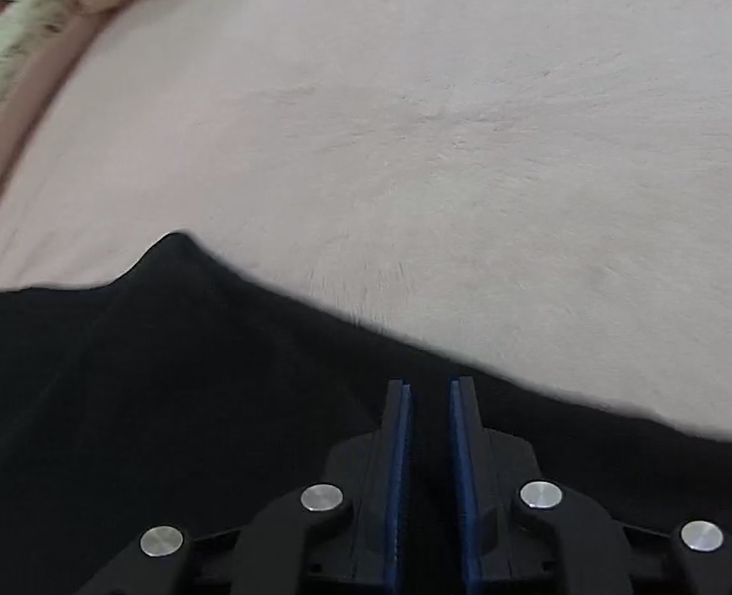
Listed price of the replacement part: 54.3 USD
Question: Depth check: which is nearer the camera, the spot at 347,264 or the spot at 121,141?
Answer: the spot at 347,264

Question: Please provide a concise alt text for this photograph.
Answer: A robotic gripper is positioned over black cloth lying on a pale, soft surface.

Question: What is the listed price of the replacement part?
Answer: 54.3 USD

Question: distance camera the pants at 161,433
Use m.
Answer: ~0.176 metres

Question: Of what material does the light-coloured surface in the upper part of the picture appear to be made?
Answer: It appears to be made of a soft, plush fabric.

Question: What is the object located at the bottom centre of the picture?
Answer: It is a two-jawed gripper with blue inner edges.

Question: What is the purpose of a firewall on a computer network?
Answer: A firewall monitors network traffic and blocks connections that its rules do not permit.

